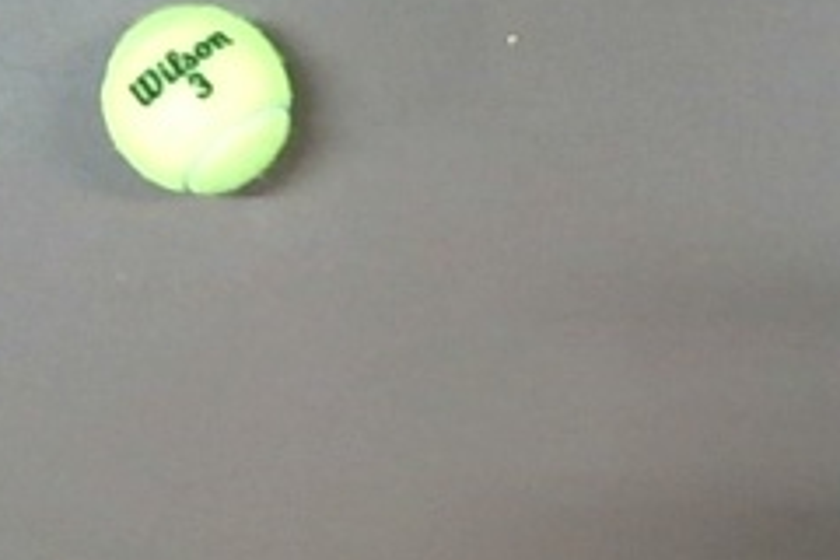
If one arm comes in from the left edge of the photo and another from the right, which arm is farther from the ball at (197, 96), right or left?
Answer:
Right.
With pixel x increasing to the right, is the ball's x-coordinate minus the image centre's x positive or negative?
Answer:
Negative.
